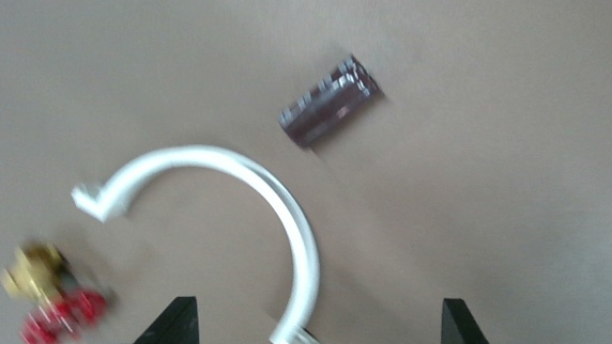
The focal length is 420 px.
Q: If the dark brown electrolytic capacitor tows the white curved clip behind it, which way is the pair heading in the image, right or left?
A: right
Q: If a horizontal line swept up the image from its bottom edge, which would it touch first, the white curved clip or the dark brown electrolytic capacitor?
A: the white curved clip
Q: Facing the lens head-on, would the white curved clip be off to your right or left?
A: right
